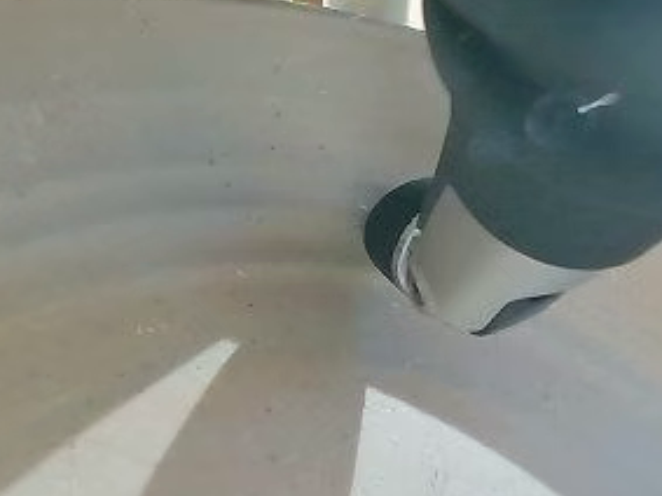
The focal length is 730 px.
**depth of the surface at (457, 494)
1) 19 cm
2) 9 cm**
2

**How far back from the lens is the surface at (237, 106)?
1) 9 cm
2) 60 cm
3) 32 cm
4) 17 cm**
1

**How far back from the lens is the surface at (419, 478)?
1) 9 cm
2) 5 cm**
1

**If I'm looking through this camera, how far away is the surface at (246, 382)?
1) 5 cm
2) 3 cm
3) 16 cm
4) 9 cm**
4

